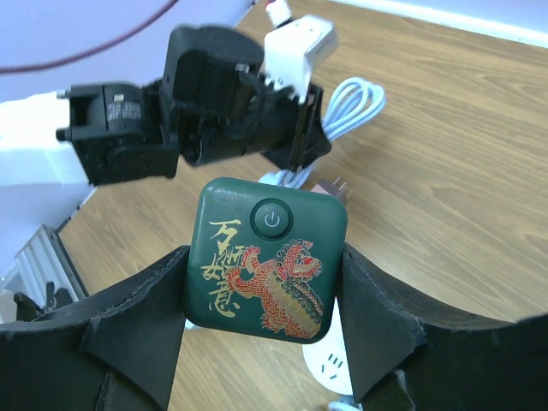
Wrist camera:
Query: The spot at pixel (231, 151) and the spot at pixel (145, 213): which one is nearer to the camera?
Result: That would be the spot at pixel (231, 151).
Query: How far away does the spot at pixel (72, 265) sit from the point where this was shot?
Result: I'd say 65.5 cm.
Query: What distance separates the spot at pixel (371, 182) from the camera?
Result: I'd estimate 45.5 cm.
